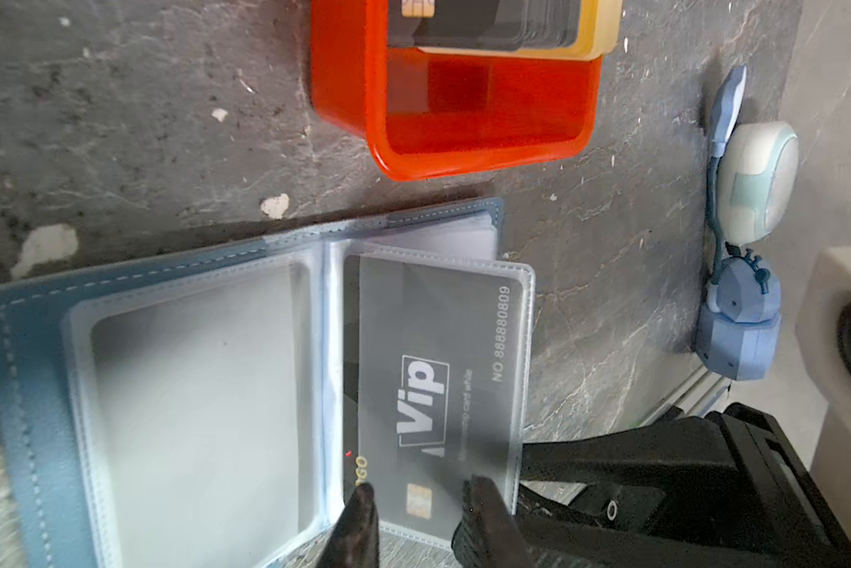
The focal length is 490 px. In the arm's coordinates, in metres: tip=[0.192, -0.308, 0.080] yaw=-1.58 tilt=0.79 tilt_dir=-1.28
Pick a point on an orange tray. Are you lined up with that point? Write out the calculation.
Orange tray: pixel (486, 104)
Where the gripper would land, going straight down: (253, 376)
Gap right in the picture ~ 0.097 m
Gap up in the picture ~ 0.071 m
Picture right, in the arm's axes = (cos(yaw), sin(yaw)) = (cos(-1.58), sin(-1.58)) = (-0.009, -1.000)
Picture up, in the arm's axes = (-sin(yaw), cos(yaw)) = (1.000, -0.009)
Move = gap right * picture right + gap up * picture up = 0.097 * (-0.009, -1.000) + 0.071 * (1.000, -0.009) = (0.070, -0.098) m
Target = tip + move = (0.192, -0.308) + (0.070, -0.098) = (0.262, -0.406) m
Length of the move = sqrt(0.070**2 + (-0.098)**2) = 0.120 m
Lined up (within 0.02 m)? 0.120 >= 0.02, so no
